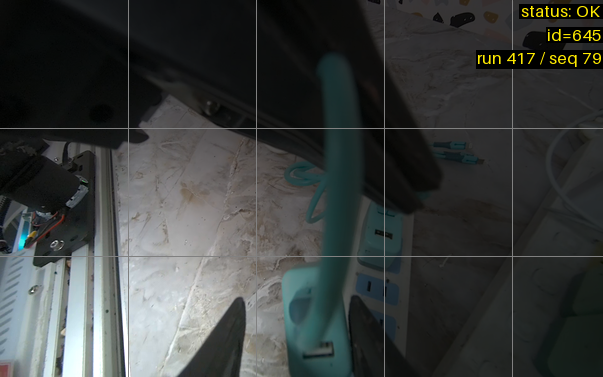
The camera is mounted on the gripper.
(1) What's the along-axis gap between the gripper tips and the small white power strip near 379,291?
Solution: 6.1 centimeters
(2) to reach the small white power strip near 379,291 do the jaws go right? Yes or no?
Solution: yes
